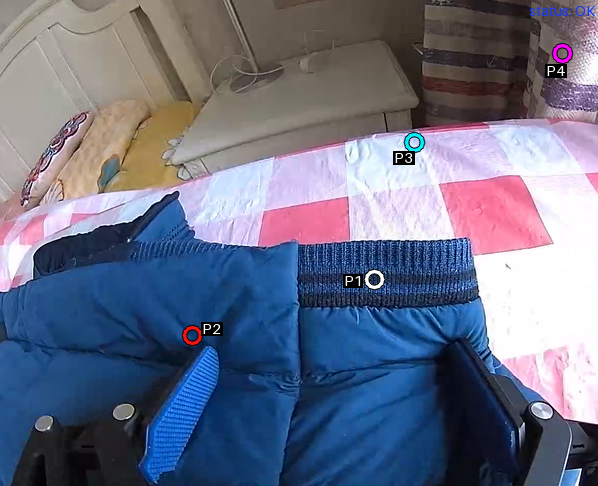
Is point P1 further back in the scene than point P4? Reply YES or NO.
NO
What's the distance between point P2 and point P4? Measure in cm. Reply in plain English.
Straight line: 29.1cm.
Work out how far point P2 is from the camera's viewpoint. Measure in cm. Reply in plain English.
Roughly 11.4cm from the viewpoint.
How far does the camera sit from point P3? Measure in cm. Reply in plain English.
Close to 20.0cm.
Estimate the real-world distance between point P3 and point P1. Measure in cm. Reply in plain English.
My estimate is 13.6cm.
